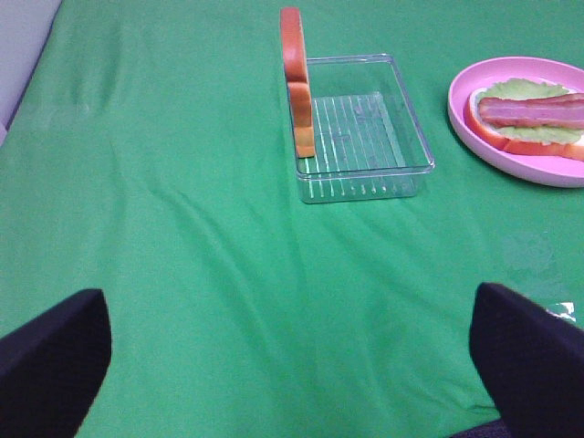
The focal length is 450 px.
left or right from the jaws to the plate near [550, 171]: Right
